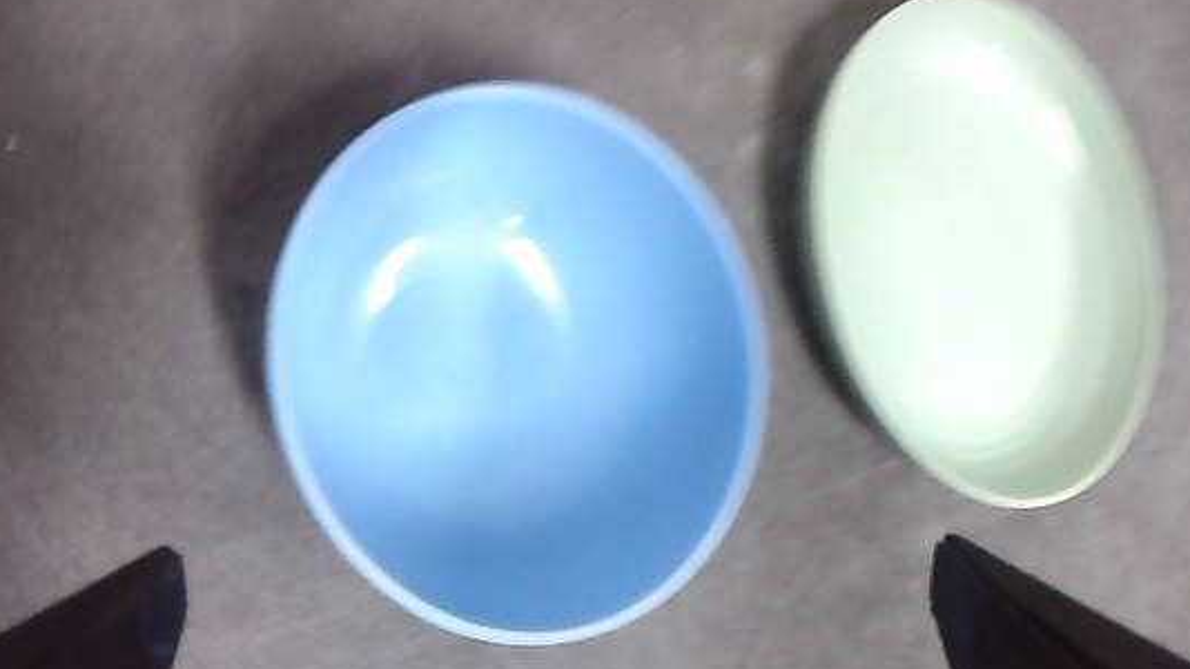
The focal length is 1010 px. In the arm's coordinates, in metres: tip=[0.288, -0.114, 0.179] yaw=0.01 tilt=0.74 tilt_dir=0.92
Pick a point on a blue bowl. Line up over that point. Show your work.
Blue bowl: at (518, 360)
Where the gripper would land: (262, 555)
Error right in the picture: about 0.070 m
Error up in the picture: about 0.056 m
Picture right, in the arm's axes = (cos(yaw), sin(yaw)) = (cos(0.01), sin(0.01)) = (1.000, 0.010)
Picture up, in the arm's axes = (-sin(yaw), cos(yaw)) = (-0.010, 1.000)
Move = error right * picture right + error up * picture up = 0.070 * (1.000, 0.010) + 0.056 * (-0.010, 1.000) = (0.069, 0.057) m
Goal = tip + move = (0.288, -0.114) + (0.069, 0.057) = (0.357, -0.057) m
Distance to move = sqrt(0.069^2 + 0.057^2) = 0.089 m
Lined up before moving (within 0.02 m)? 0.089 >= 0.02, so no
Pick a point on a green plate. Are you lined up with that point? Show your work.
Green plate: at (983, 235)
Where the gripper would land: (262, 555)
Error right in the picture: about 0.279 m
Error up in the picture: about 0.123 m
Picture right, in the arm's axes = (cos(yaw), sin(yaw)) = (cos(0.01), sin(0.01)) = (1.000, 0.010)
Picture up, in the arm's axes = (-sin(yaw), cos(yaw)) = (-0.010, 1.000)
Move = error right * picture right + error up * picture up = 0.279 * (1.000, 0.010) + 0.123 * (-0.010, 1.000) = (0.278, 0.126) m
Goal = tip + move = (0.288, -0.114) + (0.278, 0.126) = (0.566, 0.012) m
Distance to move = sqrt(0.278^2 + 0.126^2) = 0.305 m
Lined up (within 0.02 m)? 0.305 >= 0.02, so no
